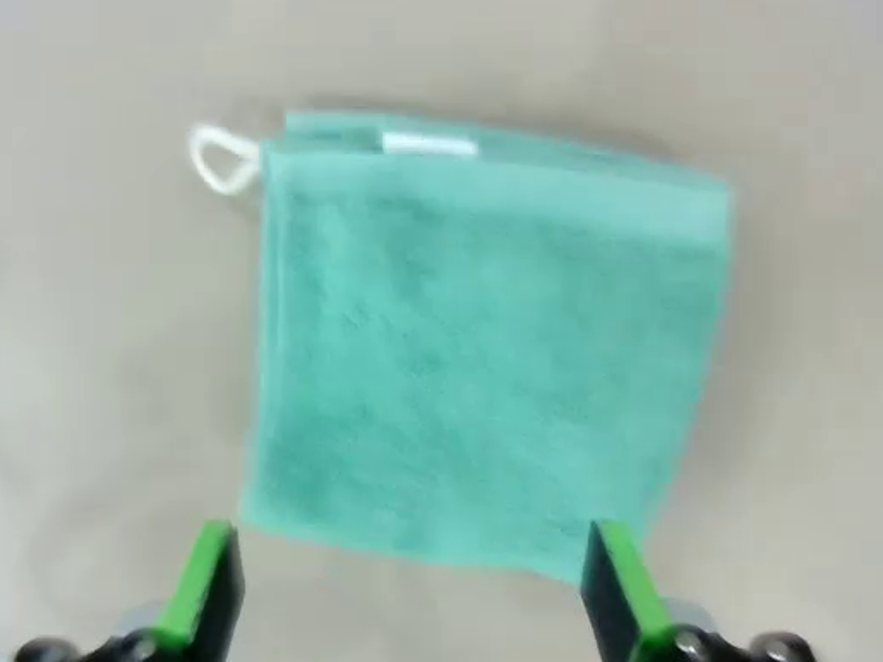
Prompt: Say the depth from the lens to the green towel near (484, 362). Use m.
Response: 0.244 meters.

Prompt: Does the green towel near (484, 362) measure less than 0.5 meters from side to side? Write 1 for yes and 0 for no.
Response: 1

